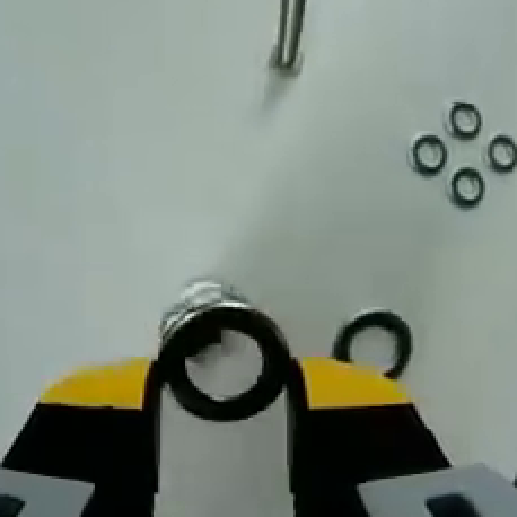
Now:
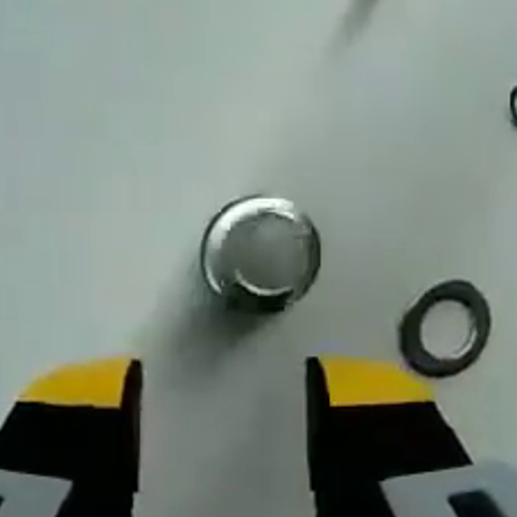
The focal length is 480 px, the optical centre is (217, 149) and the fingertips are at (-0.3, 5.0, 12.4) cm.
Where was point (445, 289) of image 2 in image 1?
[368, 318]
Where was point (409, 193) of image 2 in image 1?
[329, 246]
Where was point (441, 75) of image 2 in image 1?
[347, 141]
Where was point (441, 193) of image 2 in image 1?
[356, 242]
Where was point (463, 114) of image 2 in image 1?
[370, 170]
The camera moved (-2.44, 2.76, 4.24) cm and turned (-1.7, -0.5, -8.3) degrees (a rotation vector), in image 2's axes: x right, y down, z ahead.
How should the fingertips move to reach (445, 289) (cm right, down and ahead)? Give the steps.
In image 1: (368, 318)
Lens distortion: too large to triangulate
Estimated depth ≈ 15.0 cm
Right of the camera ≈ 8.0 cm
Down from the camera ≈ 4.9 cm
From the fingertips = (right, down, depth) - fingertips = (8.0, 4.9, 15.0) - (-0.3, 5.0, 12.4) = (8.3, -0.1, 2.6) cm
Between the fingers? no
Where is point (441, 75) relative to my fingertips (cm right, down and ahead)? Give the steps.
In image 1: (347, 141)
Lens distortion: too large to triangulate
Estimated depth ≈ 16.8 cm
Right of the camera ≈ 8.6 cm
Down from the camera ≈ -2.8 cm
From the fingertips = (right, down, depth) - fingertips = (8.6, -2.8, 16.8) - (-0.3, 5.0, 12.4) = (8.9, -7.8, 4.4) cm
Between the fingers? no
